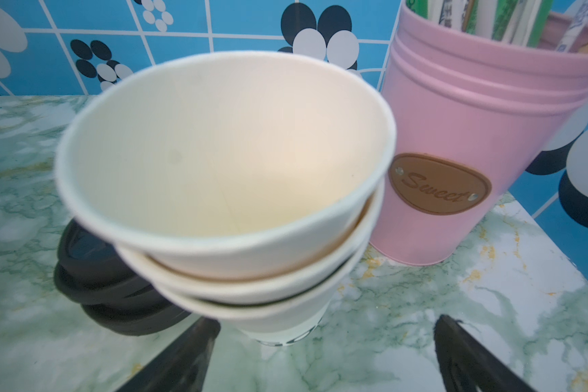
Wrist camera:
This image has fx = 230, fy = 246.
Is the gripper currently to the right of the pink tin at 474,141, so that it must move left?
nope
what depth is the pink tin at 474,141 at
I'd estimate 0.109 m.
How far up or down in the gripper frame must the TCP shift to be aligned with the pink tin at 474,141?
Nudge it 0.061 m up.
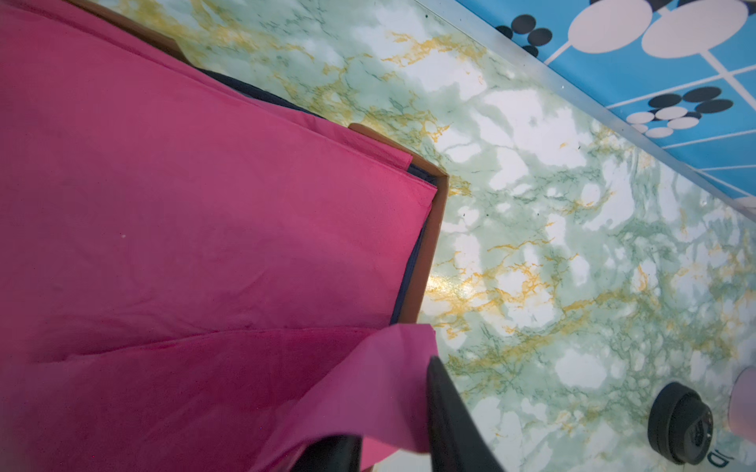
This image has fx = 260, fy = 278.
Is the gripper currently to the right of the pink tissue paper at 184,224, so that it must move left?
yep
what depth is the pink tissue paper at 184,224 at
I'd estimate 0.124 m.
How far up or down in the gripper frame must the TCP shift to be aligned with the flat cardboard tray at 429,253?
Nudge it 0.001 m up.
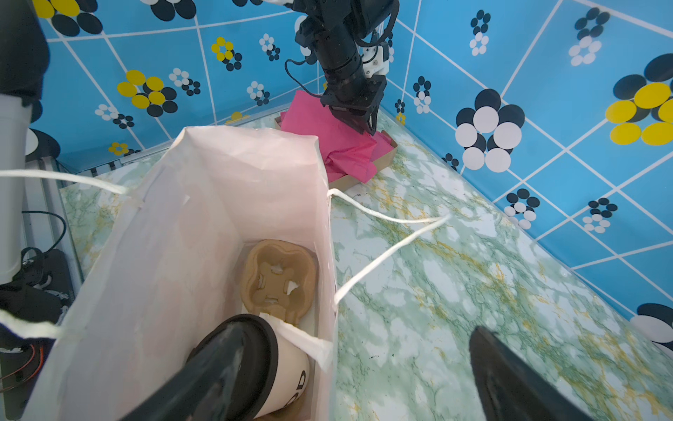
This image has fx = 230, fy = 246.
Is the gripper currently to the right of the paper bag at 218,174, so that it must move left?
yep
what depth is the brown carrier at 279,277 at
I'd estimate 0.383 m.
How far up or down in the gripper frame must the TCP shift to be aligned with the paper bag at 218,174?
Nudge it 0.006 m up.
